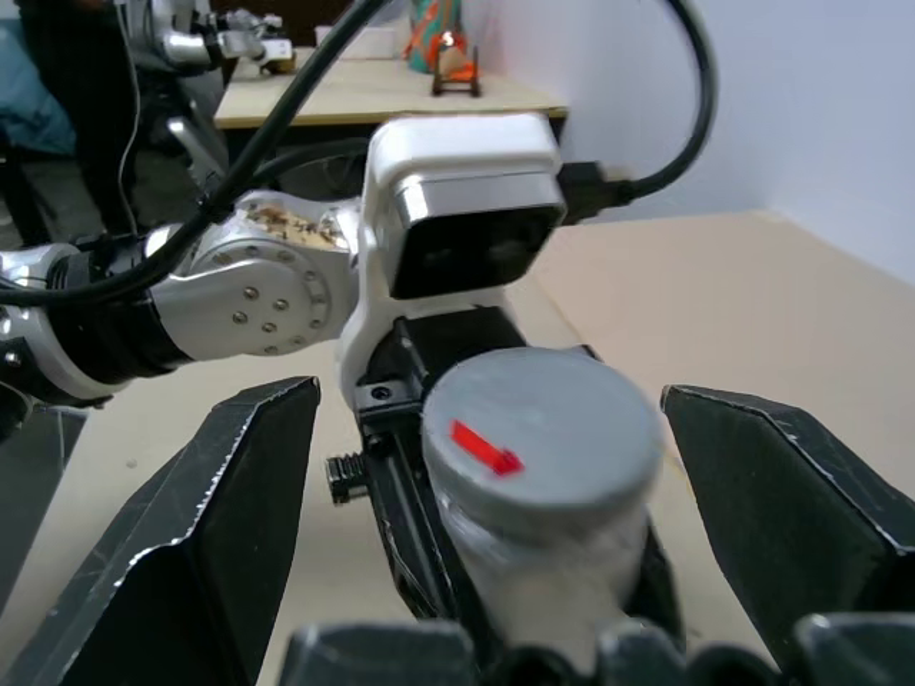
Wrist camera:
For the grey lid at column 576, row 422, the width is 4.3 cm.
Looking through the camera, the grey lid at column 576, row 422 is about 10.4 cm away.
